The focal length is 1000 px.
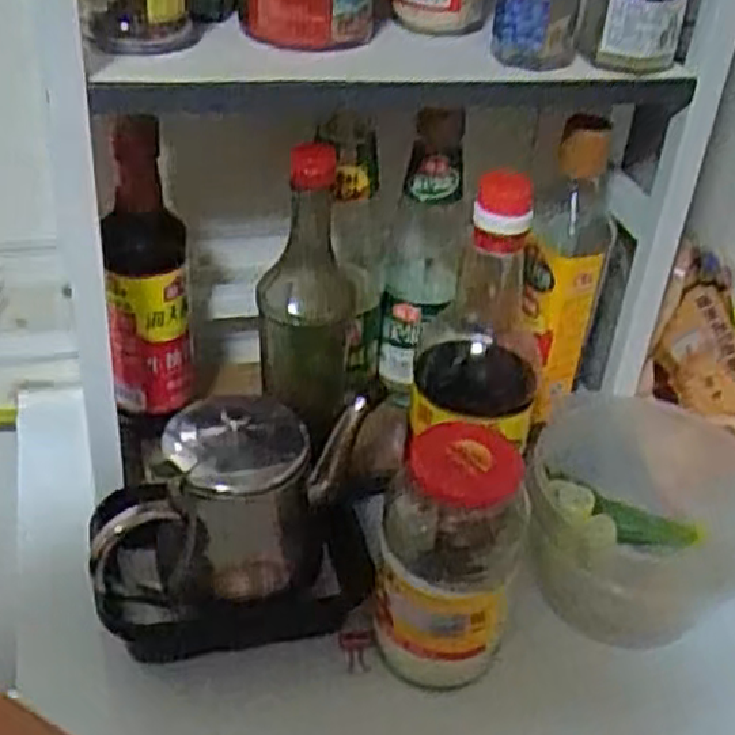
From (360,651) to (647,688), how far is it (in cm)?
22.5

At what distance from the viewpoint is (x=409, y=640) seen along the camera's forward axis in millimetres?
604

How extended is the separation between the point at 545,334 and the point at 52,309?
373 millimetres

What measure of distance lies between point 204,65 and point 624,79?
260 mm

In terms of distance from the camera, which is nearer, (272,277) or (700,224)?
(272,277)

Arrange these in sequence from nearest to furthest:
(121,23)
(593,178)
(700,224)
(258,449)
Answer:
1. (121,23)
2. (258,449)
3. (593,178)
4. (700,224)

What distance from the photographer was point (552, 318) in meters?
0.70

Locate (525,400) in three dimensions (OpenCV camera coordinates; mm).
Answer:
(97, 20, 616)

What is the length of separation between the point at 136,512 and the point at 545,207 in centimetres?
33.3

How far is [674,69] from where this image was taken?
600 mm

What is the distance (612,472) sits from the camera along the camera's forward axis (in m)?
0.72

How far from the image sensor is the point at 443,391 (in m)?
0.63

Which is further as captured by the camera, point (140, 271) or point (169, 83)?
point (140, 271)

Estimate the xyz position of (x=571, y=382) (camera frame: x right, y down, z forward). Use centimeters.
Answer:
(14.8, 1.1, 72.9)

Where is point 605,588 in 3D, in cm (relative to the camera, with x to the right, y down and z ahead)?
(15.1, 14.1, 63.7)

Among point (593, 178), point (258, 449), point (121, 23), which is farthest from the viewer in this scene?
point (593, 178)

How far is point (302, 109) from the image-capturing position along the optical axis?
0.59 metres

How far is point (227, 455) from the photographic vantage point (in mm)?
605

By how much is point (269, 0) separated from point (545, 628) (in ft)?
1.50

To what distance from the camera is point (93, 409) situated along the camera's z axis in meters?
0.83

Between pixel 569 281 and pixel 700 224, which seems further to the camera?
pixel 700 224

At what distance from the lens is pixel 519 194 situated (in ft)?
1.83

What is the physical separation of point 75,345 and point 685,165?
47.6 cm
